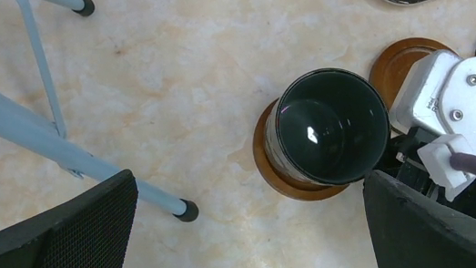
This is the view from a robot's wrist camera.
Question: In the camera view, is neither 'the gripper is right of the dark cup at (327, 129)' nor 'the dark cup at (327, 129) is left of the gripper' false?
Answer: No.

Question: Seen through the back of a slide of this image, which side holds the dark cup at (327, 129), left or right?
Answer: Left.

